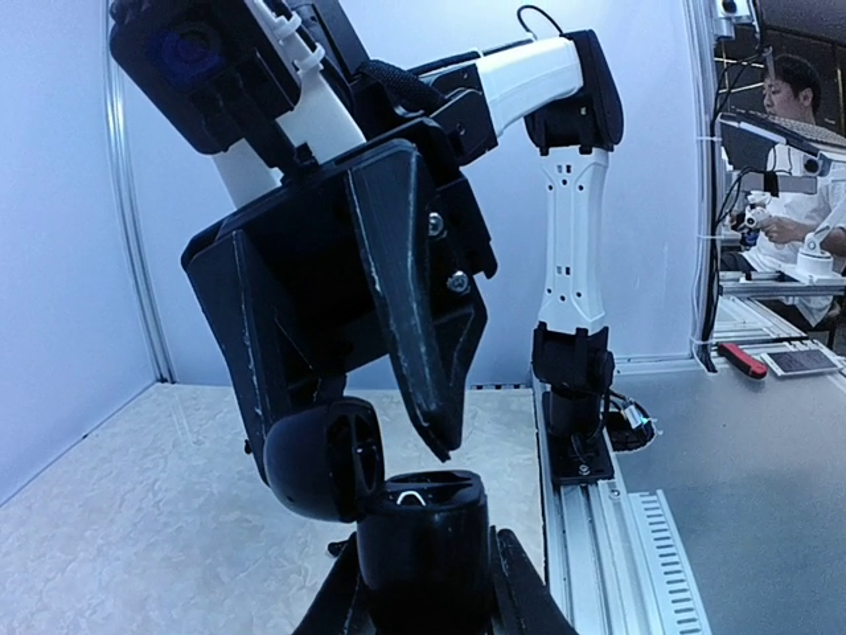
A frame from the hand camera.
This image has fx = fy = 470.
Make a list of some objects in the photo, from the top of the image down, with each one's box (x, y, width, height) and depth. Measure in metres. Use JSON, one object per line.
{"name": "gray flat panel", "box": [127, 0, 574, 389], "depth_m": 0.667}
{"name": "gray flat panel", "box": [0, 0, 155, 503], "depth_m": 0.652}
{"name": "red utility knife", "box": [718, 343, 50, 37], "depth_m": 0.600}
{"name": "gray flat panel", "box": [617, 369, 229, 266], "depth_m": 0.409}

